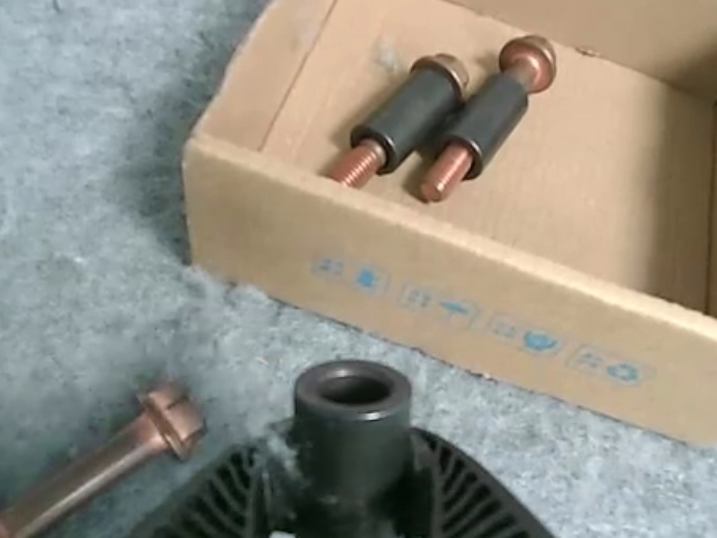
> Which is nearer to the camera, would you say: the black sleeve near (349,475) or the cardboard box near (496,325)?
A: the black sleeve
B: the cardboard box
A
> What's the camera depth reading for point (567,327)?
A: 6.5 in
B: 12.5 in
A
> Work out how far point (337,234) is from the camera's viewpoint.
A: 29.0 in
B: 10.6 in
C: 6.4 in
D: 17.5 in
C
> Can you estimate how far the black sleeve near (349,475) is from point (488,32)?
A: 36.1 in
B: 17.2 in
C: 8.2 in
C
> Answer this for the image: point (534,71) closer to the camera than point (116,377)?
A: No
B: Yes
A
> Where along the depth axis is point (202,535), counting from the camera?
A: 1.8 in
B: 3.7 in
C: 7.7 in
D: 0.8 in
B
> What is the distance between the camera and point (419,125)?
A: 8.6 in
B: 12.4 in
A
